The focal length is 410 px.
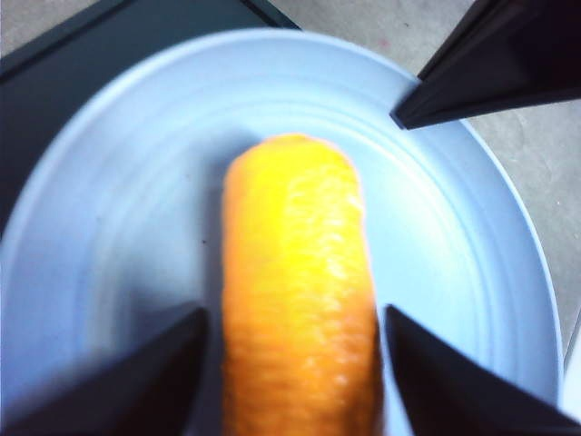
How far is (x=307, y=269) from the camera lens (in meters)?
0.103

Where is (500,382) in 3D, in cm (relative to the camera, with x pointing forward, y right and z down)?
(7.9, 3.9, 3.1)

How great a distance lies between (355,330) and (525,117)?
0.366 m

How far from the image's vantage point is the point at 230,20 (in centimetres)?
32.2

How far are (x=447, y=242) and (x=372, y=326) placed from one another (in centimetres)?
9.3

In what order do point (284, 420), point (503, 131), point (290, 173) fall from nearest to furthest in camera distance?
point (284, 420) → point (290, 173) → point (503, 131)

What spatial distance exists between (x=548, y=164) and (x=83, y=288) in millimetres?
387

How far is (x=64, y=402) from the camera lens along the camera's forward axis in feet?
0.245

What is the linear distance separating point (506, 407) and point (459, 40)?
10.0 cm

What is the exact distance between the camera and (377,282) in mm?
175

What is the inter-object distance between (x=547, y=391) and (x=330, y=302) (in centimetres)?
11.7

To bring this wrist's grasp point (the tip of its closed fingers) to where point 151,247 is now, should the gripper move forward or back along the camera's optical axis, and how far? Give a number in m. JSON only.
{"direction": "forward", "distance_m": 0.022}

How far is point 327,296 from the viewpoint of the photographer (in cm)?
10.1

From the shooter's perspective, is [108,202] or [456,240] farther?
[456,240]

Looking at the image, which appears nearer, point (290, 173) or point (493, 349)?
point (290, 173)

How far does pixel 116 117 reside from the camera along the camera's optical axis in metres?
0.124

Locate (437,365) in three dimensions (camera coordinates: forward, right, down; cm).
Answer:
(8.6, 2.9, 3.1)

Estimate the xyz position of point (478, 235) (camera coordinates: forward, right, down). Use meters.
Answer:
(0.183, 0.080, 0.008)

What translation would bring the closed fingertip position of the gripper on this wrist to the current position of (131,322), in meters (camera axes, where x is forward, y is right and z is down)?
(0.012, -0.055, 0.004)

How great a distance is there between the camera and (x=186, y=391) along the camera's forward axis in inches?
4.09

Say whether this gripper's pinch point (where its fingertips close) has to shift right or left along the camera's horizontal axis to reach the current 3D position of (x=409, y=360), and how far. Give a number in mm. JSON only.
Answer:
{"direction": "right", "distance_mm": 26}

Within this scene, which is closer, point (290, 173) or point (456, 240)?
point (290, 173)

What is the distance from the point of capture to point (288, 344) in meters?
0.096

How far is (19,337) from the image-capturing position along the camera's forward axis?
0.333 ft

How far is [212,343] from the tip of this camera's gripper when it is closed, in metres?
0.030

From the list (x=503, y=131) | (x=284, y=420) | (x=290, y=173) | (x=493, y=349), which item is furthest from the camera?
(x=503, y=131)

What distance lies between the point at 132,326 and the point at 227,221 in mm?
49
